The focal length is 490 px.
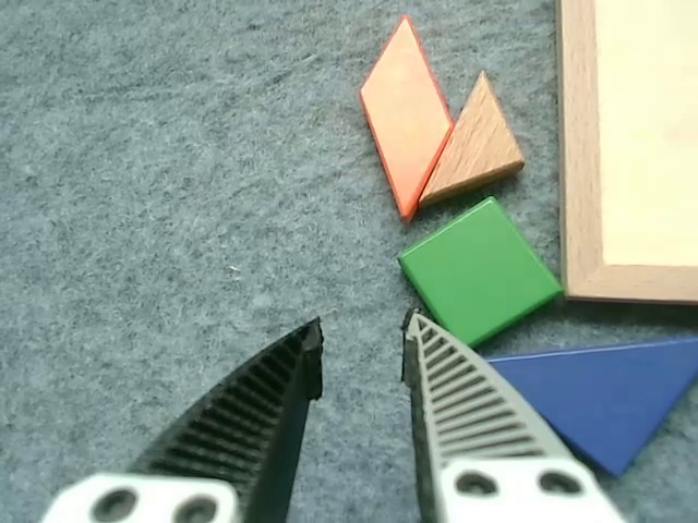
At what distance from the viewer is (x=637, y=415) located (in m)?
0.129

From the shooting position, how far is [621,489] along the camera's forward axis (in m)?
0.133

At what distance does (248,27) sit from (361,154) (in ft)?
0.243

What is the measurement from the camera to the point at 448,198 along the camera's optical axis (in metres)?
0.161

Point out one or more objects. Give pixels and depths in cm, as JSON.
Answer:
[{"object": "green square", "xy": [480, 271], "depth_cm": 14.6}, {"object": "small brown triangle", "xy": [474, 147], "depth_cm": 15.4}]

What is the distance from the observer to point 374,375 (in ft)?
0.507

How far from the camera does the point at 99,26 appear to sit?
214mm

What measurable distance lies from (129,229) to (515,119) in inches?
5.70

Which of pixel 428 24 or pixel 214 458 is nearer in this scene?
pixel 214 458

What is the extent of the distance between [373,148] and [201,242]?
7.1 centimetres

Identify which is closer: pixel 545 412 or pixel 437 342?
pixel 437 342

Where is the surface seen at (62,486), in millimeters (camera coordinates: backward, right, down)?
(-170, -98, 77)

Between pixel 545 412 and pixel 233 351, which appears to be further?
pixel 233 351

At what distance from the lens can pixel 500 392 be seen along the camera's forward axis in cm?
9.1

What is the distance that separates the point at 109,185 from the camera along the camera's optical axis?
19.4 cm

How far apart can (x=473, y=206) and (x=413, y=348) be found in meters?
0.061

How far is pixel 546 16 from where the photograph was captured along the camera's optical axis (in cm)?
16.9

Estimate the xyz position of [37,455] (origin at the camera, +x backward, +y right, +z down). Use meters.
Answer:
(-0.175, -0.110, 0.069)
